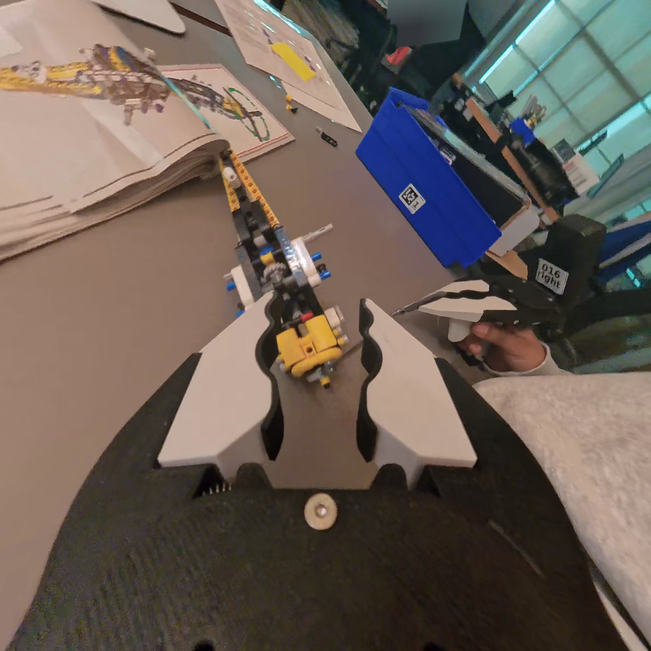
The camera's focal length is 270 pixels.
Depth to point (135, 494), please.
5.6 centimetres.
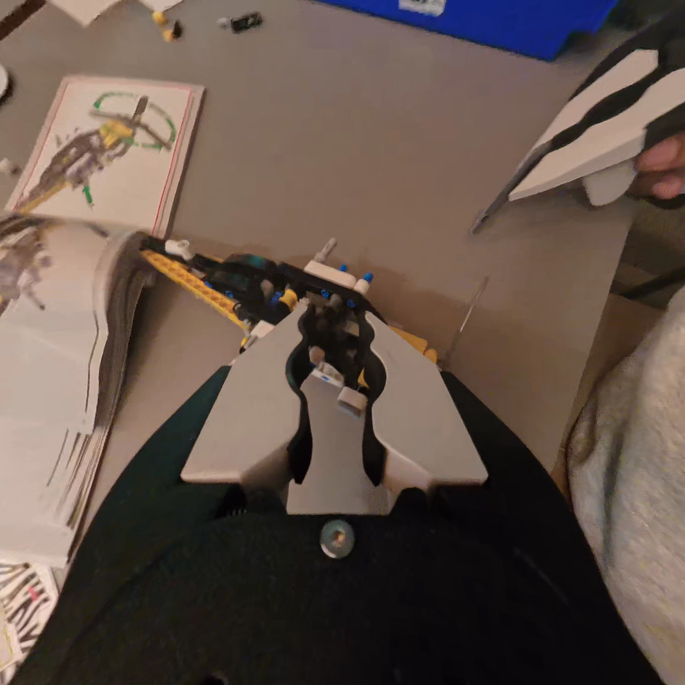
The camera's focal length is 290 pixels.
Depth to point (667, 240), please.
102.4 centimetres.
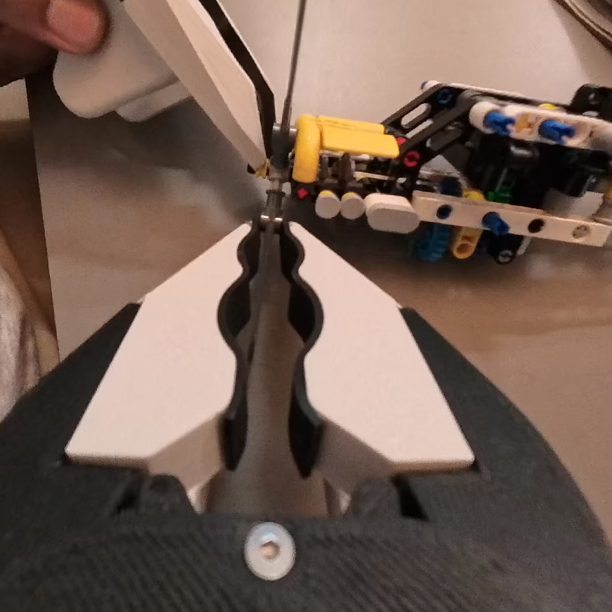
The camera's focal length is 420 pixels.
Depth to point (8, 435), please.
6.5 centimetres.
